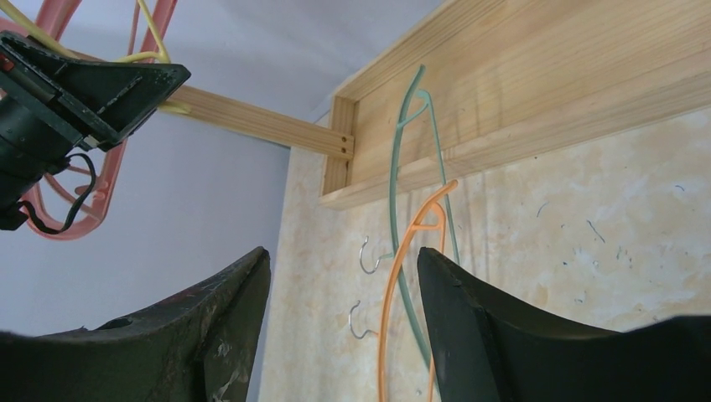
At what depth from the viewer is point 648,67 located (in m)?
0.305

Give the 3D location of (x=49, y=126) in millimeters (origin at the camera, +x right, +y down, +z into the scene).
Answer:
(-247, -62, 289)

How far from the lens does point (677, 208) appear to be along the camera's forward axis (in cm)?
27.0

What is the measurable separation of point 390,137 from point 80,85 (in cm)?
42.1

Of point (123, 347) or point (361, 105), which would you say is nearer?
point (123, 347)

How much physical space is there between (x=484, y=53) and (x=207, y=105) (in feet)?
1.316

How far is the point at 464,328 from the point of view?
0.298 feet

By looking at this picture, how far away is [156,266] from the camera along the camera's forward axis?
800mm

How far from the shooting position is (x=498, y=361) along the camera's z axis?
0.236 feet

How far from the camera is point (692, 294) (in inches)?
9.95

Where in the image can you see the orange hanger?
[388,295]

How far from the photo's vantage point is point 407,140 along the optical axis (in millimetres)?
563

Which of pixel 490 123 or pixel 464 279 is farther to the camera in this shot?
pixel 490 123

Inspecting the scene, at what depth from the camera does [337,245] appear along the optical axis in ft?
2.221

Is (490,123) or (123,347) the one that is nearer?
(123,347)

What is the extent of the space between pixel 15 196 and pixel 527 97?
1.652 feet

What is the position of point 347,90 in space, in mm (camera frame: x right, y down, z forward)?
(-16, -217, 694)

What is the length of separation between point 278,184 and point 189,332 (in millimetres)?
958
